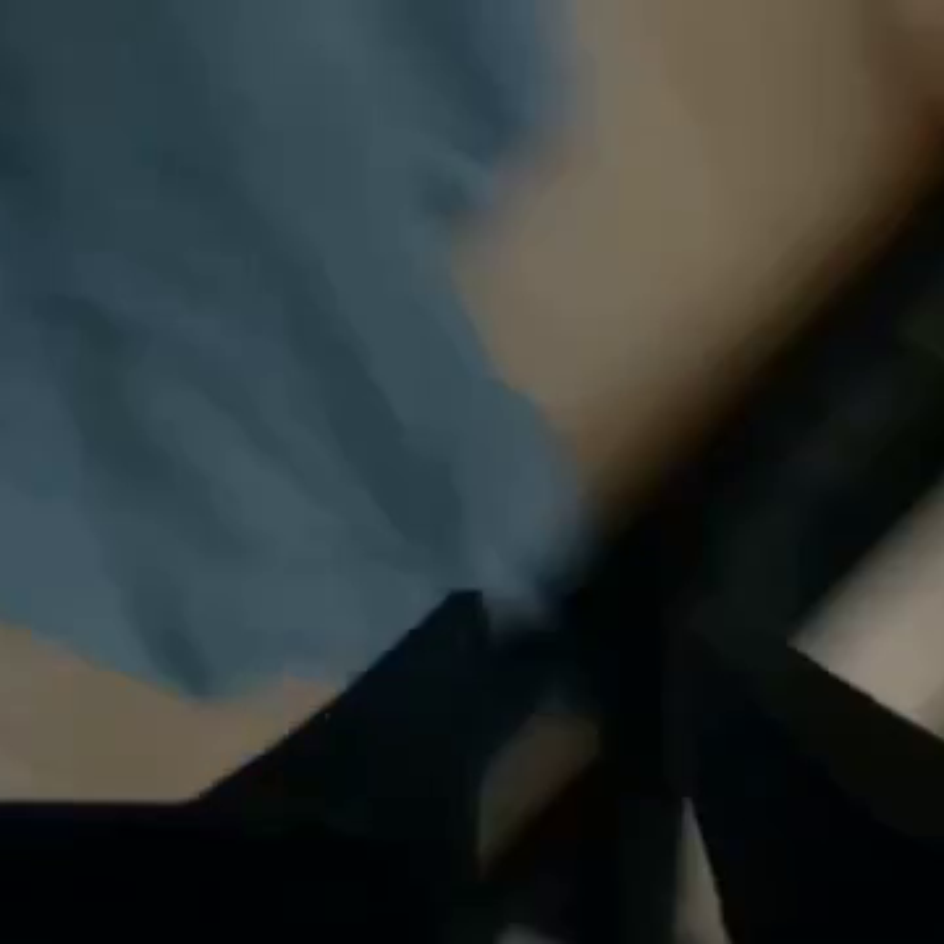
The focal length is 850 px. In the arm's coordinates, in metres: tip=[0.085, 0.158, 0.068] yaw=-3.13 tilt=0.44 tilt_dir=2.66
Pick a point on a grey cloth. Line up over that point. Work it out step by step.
Grey cloth: pixel (77, 376)
Going straight down, the gripper lands at: (414, 395)
Gap right in the picture: about -0.057 m
Gap up in the picture: about 0.013 m
Picture right, in the arm's axes = (cos(yaw), sin(yaw)) = (cos(-3.13), sin(-3.13)) = (-1.000, -0.012)
Picture up, in the arm's axes = (-sin(yaw), cos(yaw)) = (0.012, -1.000)
Move = gap right * picture right + gap up * picture up = -0.057 * (-1.000, -0.012) + 0.013 * (0.012, -1.000) = (0.057, -0.012) m
Goal = tip + move = (0.085, 0.158) + (0.057, -0.012) = (0.142, 0.146) m
Distance to move = sqrt(0.057^2 + (-0.012)^2) = 0.058 m
Lined up to begin with (within 0.02 m)? 0.058 >= 0.02, so no
